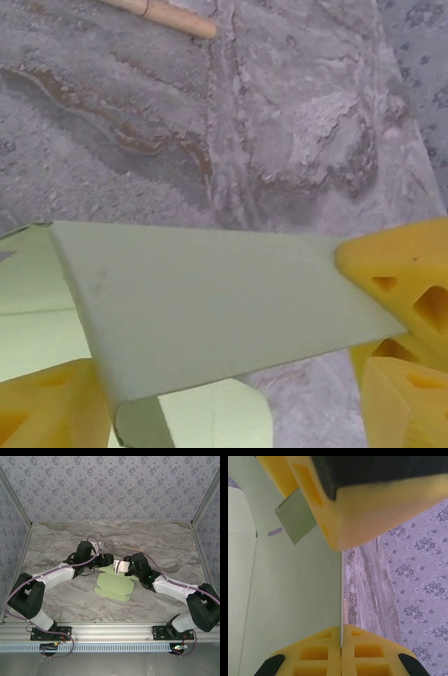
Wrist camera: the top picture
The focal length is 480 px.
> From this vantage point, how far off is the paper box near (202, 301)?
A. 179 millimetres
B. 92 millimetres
B.
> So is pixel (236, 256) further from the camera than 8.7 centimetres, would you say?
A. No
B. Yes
B.
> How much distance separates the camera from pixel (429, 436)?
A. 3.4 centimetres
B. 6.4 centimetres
B.
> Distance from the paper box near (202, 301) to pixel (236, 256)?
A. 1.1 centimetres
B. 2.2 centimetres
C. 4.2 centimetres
B.
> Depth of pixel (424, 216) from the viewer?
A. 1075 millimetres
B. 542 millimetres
B.
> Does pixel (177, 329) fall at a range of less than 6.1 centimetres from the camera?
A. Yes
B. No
B.
